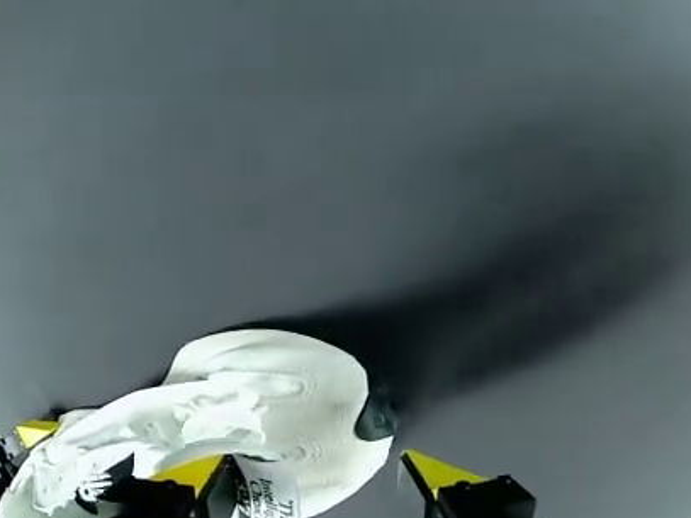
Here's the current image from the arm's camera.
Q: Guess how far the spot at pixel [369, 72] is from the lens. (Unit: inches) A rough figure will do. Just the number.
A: 6
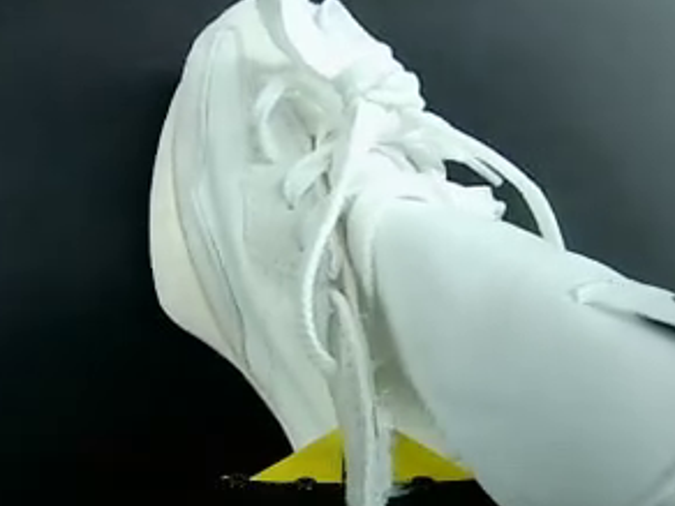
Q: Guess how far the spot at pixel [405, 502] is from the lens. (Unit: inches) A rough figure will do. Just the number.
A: 3
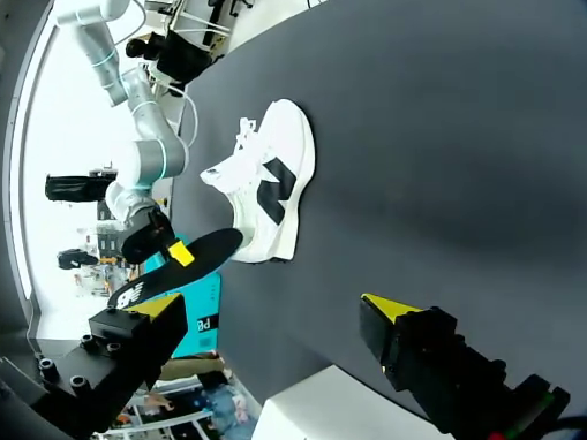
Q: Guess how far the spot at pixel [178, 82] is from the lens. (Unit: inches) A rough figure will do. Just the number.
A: 77
